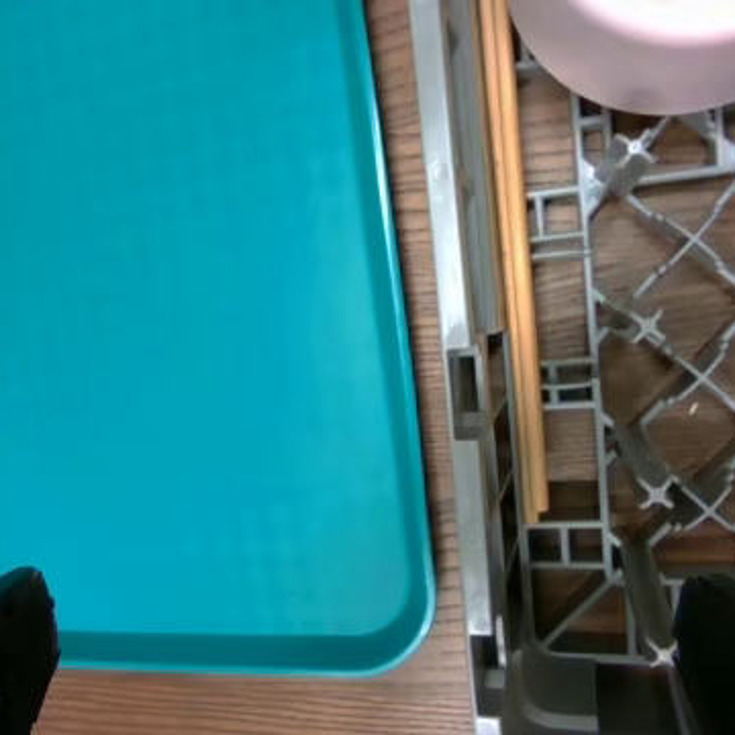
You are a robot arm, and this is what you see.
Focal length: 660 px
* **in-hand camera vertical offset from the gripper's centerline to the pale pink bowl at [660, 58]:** up by 0.07 m
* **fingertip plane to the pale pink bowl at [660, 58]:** 0.15 m
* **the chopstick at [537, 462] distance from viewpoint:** 0.28 m
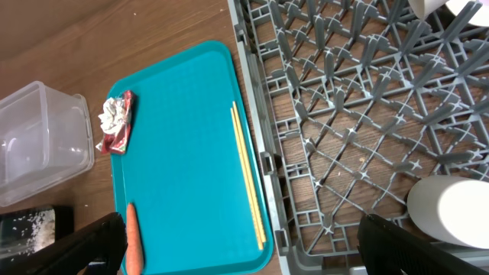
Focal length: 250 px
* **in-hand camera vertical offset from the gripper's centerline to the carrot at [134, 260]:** down by 0.32 m
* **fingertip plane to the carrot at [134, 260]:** 0.24 m
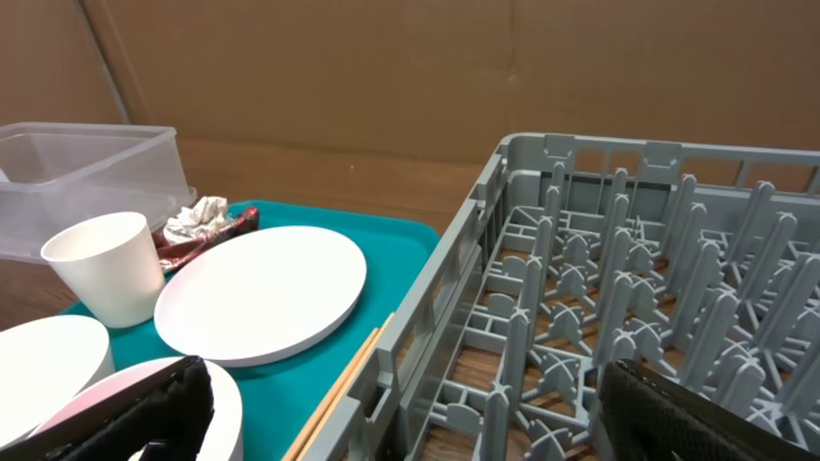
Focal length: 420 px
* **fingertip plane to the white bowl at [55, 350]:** 0.17 m
